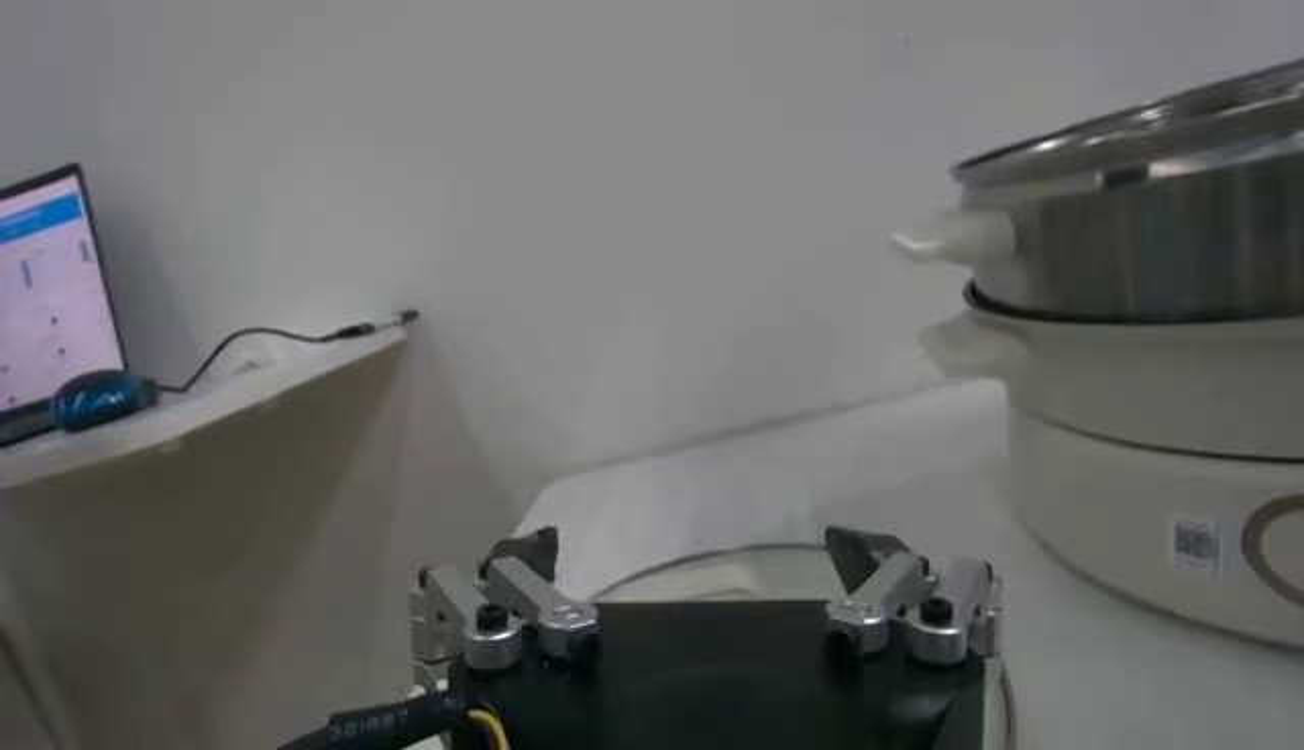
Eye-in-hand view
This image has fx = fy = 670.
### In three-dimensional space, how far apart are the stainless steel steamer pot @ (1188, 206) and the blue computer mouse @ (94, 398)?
66.8 centimetres

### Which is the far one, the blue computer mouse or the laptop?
the laptop

